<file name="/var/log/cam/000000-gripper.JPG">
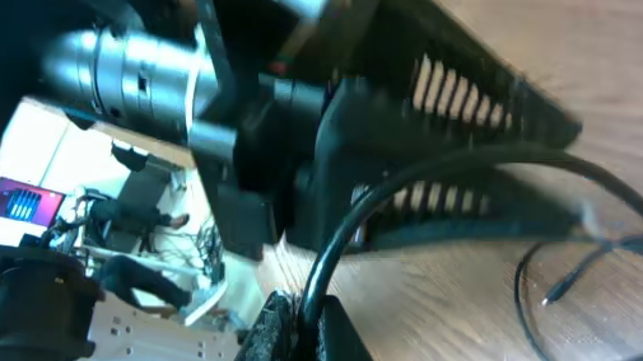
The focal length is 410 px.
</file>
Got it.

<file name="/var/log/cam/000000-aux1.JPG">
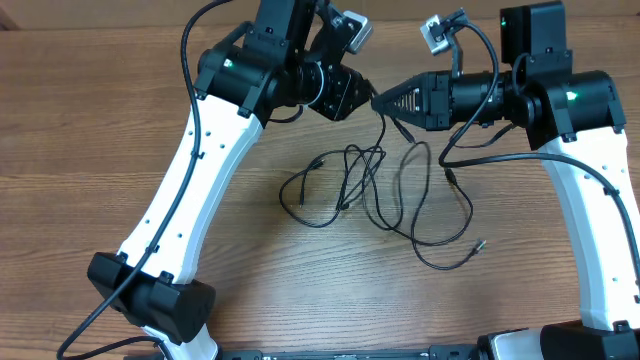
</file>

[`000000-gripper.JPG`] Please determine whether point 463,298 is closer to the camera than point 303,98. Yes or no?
No.
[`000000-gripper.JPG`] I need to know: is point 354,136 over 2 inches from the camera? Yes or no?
Yes.
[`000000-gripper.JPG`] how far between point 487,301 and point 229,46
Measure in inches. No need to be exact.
Around 17 inches.
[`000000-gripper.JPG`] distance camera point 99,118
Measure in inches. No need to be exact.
Around 6 inches.
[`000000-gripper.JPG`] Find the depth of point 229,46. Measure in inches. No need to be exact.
Around 4 inches.
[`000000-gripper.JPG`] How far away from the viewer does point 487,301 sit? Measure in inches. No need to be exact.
Around 18 inches.
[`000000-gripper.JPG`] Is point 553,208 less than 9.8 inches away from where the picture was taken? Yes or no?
Yes.
